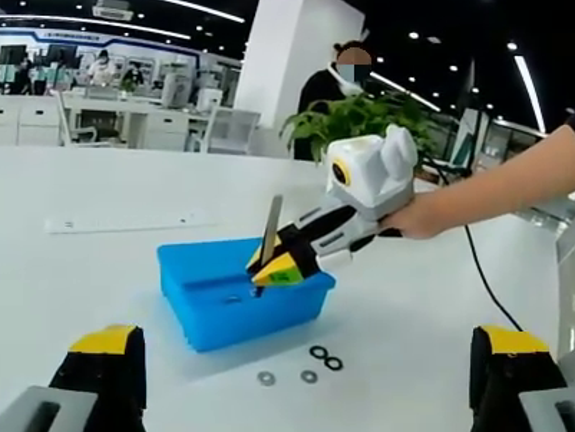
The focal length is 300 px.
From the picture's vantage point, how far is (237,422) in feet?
0.62

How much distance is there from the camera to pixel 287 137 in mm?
764

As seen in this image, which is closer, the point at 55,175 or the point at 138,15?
the point at 55,175

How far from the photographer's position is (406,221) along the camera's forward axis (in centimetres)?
29.1

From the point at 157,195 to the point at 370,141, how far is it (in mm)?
472

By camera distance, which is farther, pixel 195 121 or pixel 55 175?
pixel 195 121

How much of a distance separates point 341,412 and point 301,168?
1073 millimetres

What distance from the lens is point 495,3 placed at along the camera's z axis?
207.2 centimetres

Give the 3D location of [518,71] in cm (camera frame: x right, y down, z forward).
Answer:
(344.6, -211.8, 315.8)

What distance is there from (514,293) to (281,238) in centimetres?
49.5

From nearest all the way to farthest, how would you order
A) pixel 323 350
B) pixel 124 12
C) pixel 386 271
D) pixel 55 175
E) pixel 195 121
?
pixel 323 350 → pixel 386 271 → pixel 55 175 → pixel 195 121 → pixel 124 12

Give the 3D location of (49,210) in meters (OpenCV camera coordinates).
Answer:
(-0.404, -0.001, 0.396)

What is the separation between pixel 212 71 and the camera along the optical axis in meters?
5.48

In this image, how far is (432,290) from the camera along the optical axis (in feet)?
1.46

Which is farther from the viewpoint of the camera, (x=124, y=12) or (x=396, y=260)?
(x=124, y=12)

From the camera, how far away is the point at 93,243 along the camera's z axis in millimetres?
362

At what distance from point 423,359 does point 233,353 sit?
20.5 cm

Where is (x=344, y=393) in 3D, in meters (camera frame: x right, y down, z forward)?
(0.048, 0.160, 0.234)

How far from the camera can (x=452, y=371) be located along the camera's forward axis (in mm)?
268

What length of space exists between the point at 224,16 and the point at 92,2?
2651mm

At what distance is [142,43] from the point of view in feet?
15.54

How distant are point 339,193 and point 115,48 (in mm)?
6257

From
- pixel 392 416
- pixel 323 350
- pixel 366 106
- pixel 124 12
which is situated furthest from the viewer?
pixel 124 12
